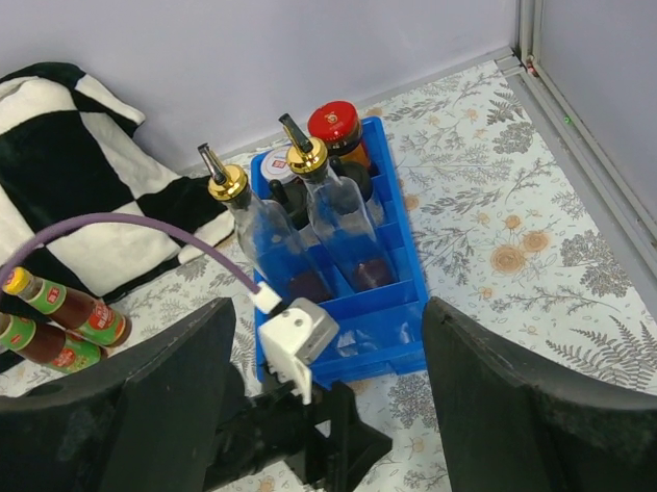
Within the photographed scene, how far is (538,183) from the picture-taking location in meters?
0.595

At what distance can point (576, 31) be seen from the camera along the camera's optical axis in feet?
1.997

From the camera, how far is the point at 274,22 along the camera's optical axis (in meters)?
0.670

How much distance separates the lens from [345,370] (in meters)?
0.475

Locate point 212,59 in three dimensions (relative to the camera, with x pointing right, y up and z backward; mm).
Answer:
(-180, 289, -700)

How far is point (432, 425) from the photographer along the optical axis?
48.4 centimetres

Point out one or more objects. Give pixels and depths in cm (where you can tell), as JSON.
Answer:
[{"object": "white-lidded jar", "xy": [277, 162]}, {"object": "red-lidded jar", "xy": [335, 120], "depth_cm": 57.3}]

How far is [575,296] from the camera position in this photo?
0.506 meters

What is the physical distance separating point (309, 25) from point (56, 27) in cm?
35.7

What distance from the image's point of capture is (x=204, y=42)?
67.6cm

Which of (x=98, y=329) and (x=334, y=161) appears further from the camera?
(x=98, y=329)

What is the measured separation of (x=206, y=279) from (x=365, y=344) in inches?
11.10

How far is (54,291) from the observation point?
57.2 centimetres

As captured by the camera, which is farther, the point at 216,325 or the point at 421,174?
the point at 421,174

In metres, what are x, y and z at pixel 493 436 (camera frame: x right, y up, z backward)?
(0.031, -0.036, -0.084)

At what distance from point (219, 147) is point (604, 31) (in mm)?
615

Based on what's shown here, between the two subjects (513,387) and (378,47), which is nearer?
(513,387)

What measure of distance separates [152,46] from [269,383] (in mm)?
545
